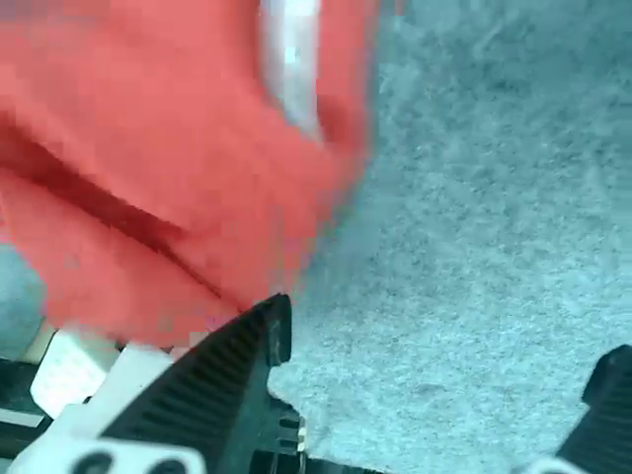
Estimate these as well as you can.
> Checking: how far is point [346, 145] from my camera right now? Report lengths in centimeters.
Looks like 15.6 centimeters.
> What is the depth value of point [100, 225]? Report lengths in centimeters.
It's roughly 18.5 centimeters from the lens.
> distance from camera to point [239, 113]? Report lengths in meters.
Approximately 0.155 meters.
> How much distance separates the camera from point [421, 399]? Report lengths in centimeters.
Its depth is about 21.4 centimeters.
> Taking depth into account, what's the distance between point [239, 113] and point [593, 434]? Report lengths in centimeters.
It's about 13.4 centimeters.
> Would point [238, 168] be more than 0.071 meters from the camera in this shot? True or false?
true
